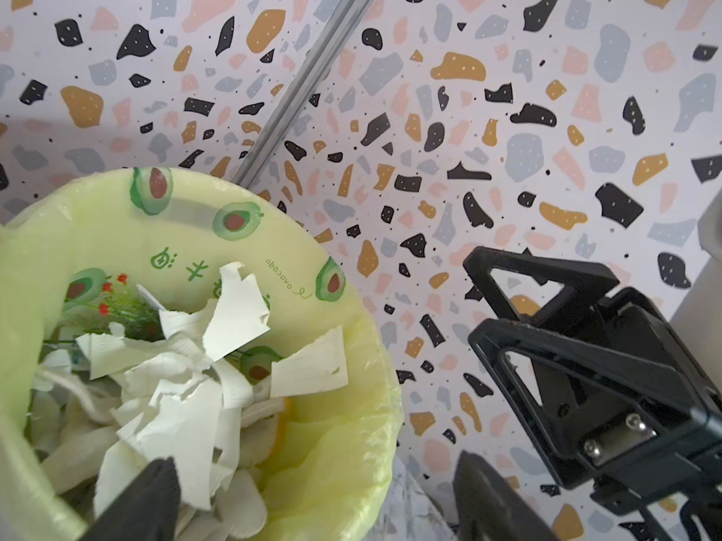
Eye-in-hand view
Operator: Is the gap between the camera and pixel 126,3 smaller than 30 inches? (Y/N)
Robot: Y
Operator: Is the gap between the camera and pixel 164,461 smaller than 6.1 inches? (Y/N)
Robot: Y
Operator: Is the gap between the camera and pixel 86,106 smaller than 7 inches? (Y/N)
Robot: N
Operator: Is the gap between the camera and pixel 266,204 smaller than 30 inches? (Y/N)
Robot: Y
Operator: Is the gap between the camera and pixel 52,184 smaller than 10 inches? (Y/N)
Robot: N
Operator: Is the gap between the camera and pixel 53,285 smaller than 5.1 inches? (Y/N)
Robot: N
